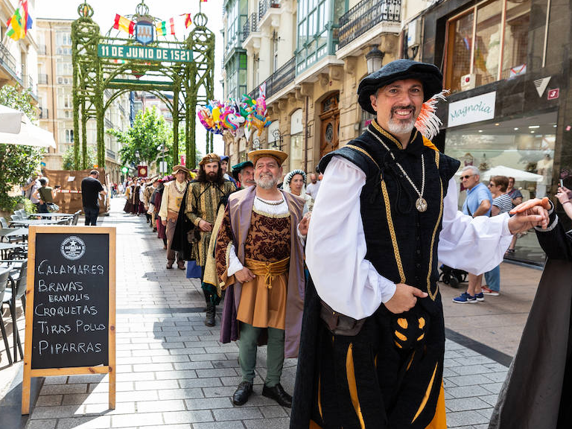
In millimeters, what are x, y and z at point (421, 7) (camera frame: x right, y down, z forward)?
(3321, -5118, 14630)

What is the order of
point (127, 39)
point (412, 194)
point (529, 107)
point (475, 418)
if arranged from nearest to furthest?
point (412, 194) → point (475, 418) → point (529, 107) → point (127, 39)

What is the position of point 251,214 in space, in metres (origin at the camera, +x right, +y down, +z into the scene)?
(-0.28, 0.01, 4.28)

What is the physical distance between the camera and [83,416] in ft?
12.0

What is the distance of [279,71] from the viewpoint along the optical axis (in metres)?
23.7

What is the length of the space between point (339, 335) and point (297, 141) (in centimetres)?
2096

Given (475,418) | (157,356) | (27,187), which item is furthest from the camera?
(27,187)

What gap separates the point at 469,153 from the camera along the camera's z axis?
13.2 m

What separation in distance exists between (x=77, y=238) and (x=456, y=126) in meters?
11.2

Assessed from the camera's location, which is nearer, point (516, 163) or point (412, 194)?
point (412, 194)

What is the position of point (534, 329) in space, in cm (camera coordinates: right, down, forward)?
(120, 57, 278)

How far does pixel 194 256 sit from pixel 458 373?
3510 mm

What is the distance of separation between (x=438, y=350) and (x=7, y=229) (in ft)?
26.2

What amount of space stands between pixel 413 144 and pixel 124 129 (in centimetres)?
8106

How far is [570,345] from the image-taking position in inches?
109

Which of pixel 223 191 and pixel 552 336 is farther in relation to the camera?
pixel 223 191

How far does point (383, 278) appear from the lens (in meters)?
2.37

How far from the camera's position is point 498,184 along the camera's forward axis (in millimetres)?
8888

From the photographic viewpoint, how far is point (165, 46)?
17.3 meters

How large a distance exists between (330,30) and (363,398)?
677 inches

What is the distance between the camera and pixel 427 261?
249 centimetres

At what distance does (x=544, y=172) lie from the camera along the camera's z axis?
35.9 ft

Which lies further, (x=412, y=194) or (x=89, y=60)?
(x=89, y=60)
